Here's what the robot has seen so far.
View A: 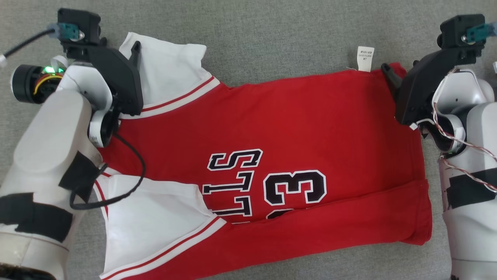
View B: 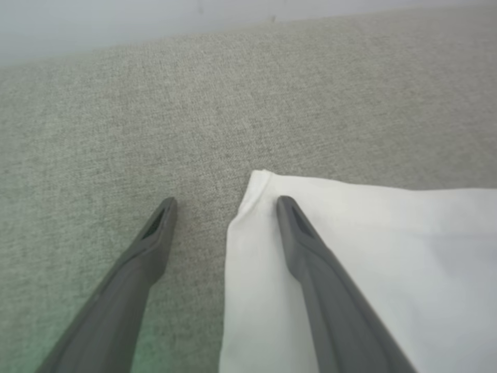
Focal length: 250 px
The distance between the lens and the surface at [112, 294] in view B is 0.063 metres.
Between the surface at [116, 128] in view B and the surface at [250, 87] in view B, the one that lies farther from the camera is the surface at [250, 87] in view B.
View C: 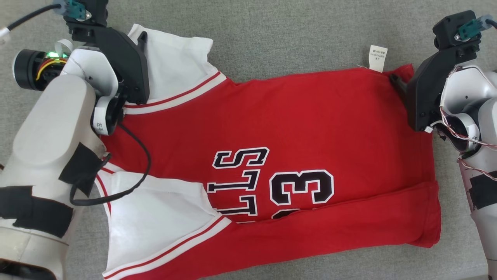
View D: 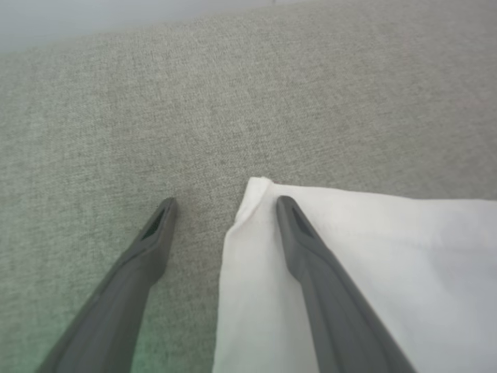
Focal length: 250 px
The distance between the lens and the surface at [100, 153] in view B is 0.121 metres.
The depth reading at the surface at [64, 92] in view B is 0.133 metres.
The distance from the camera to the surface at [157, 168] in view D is 0.116 metres.
